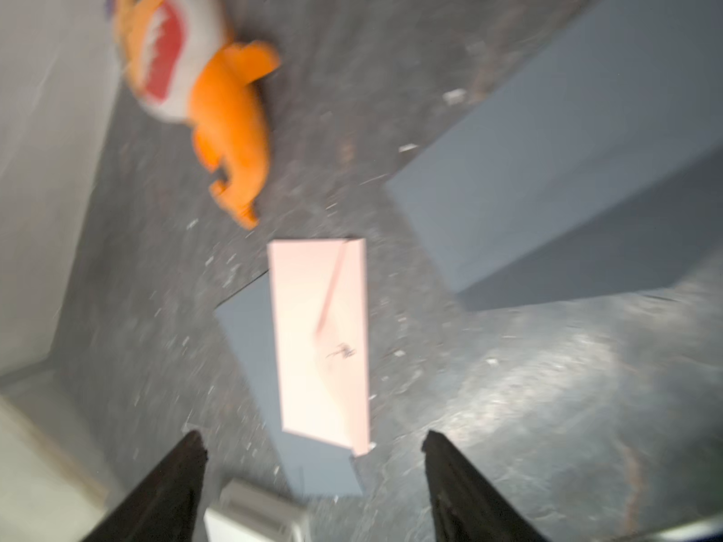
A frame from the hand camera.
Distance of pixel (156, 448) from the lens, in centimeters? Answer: About 51.2 cm.
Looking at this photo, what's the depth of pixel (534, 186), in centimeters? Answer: About 24.8 cm.
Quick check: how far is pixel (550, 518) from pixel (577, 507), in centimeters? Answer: About 2.5 cm.
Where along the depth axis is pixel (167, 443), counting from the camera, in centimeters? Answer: About 49.5 cm.
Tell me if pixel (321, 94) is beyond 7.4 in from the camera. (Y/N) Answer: Y.
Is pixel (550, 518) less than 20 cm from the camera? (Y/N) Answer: N.
